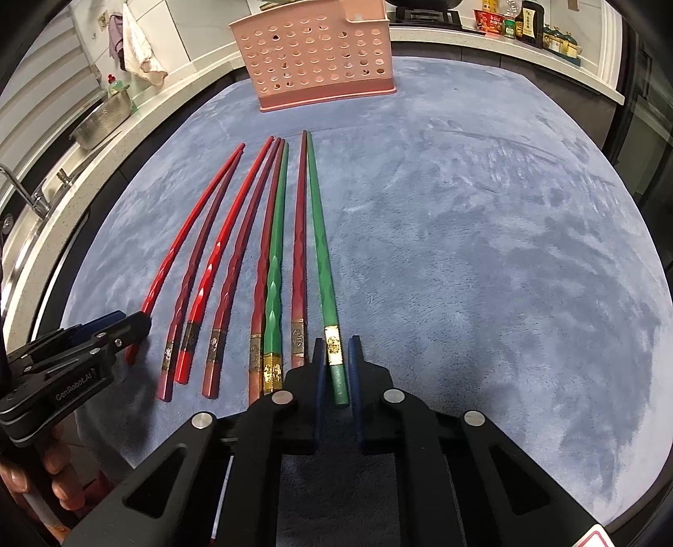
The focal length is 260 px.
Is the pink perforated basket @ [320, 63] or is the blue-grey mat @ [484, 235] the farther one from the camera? the pink perforated basket
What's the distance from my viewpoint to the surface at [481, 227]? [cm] approximately 14.3cm
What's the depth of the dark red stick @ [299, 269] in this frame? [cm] approximately 14.8cm
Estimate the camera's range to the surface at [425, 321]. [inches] approximately 4.9in
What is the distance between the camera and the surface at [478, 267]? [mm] approximately 131mm
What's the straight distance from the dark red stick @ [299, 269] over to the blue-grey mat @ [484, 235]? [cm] approximately 11.4cm
